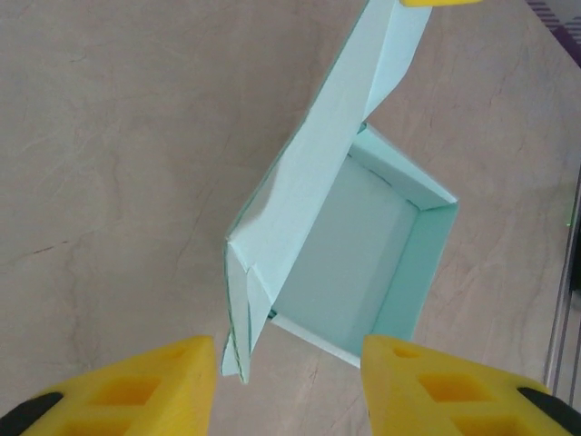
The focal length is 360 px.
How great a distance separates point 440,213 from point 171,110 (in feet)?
0.73

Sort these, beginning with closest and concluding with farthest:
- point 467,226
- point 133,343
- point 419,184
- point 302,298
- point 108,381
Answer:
point 108,381, point 133,343, point 302,298, point 419,184, point 467,226

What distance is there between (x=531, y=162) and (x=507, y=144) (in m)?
0.05

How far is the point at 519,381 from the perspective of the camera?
0.07 metres

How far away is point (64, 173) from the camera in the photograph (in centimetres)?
21.1

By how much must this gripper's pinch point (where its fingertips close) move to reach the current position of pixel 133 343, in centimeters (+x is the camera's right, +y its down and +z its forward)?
(-9.1, 3.9, 11.8)

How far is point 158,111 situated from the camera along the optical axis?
0.24 metres

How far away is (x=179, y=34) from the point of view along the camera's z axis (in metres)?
0.26

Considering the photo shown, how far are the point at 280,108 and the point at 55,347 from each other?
221mm

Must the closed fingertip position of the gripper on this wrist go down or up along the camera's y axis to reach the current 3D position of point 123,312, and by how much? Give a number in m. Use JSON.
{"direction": "down", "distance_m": 0.020}

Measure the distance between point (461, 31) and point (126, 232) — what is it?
43.1 centimetres

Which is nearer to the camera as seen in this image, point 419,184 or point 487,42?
point 419,184

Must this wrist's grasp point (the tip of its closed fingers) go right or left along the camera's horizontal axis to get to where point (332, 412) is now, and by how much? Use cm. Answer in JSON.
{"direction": "right", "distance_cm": 3.4}

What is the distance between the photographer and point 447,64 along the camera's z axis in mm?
393

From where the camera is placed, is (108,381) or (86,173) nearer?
(108,381)

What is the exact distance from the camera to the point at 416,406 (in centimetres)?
5.9

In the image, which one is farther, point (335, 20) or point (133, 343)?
point (335, 20)

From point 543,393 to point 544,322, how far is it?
411mm

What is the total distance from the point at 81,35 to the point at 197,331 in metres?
0.20

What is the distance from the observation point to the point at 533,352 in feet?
1.21

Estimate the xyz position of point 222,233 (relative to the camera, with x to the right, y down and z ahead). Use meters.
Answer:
(-0.043, 0.010, 0.247)

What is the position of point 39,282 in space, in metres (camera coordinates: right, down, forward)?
(-0.137, 0.035, 0.196)

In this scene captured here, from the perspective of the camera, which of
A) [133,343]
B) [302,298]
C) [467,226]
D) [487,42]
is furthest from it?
[487,42]

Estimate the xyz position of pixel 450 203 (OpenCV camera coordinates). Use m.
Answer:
(0.134, -0.013, 0.288)

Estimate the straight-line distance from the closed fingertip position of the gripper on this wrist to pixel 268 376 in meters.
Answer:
0.17

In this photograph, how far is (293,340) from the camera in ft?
0.84

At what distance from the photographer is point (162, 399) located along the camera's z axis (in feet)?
0.20
